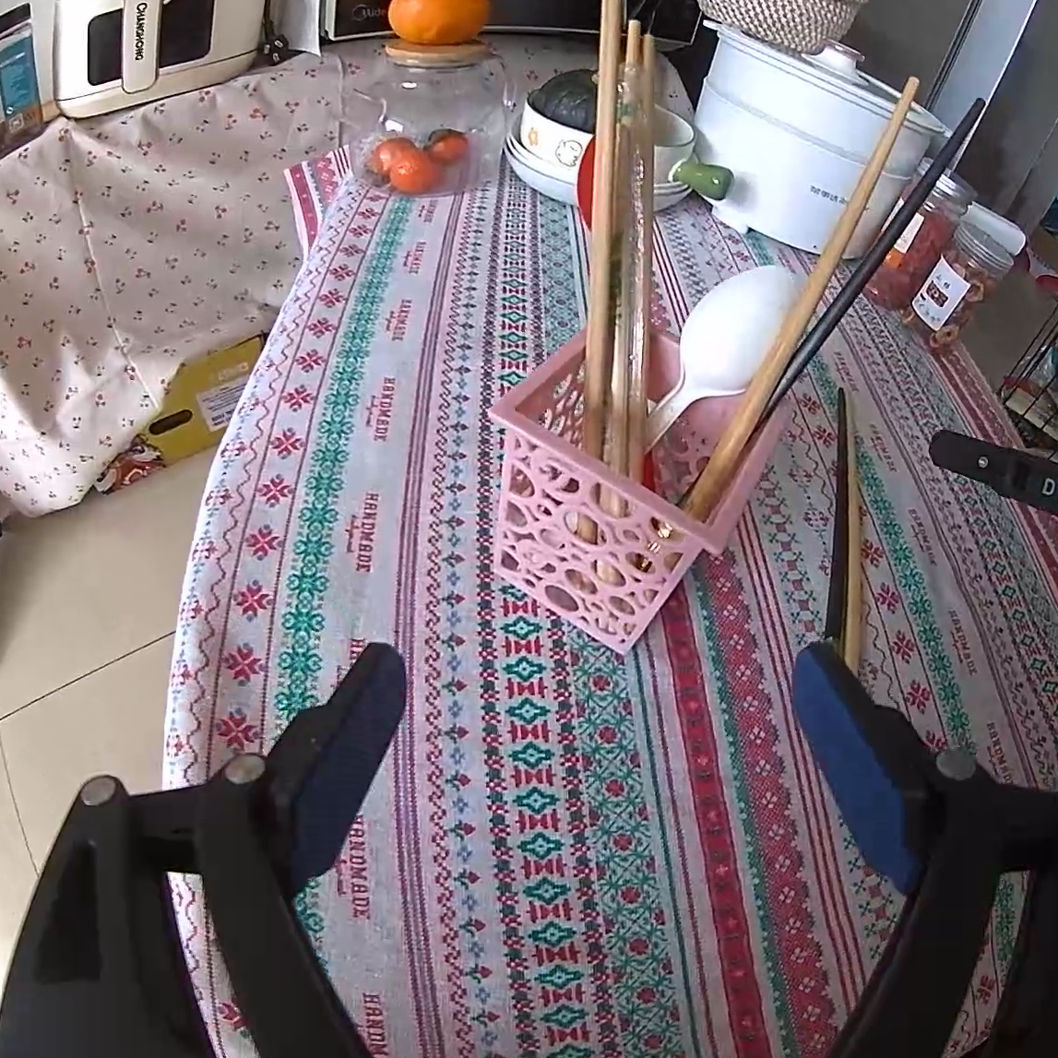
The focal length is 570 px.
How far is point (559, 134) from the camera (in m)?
0.369
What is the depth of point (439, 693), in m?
0.204
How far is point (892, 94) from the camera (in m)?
0.406
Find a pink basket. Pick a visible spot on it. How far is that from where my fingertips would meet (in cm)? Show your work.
Where the fingertips would meet: pixel (595, 649), depth ≈ 13.1 cm
Pink basket: pixel (613, 584), depth ≈ 19.4 cm
Forward = object depth − fingertip depth = 19.4 − 13.1 = 6.3 cm
Right of the fingertips ≈ 0.6 cm
Down from the fingertips ≈ -0.6 cm
Distance = √(forward² + right² + down²) = √(6.3² + 0.6² + (-0.6)²) = 6.4 cm
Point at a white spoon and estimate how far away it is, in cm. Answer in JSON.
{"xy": [731, 326], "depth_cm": 17.7}
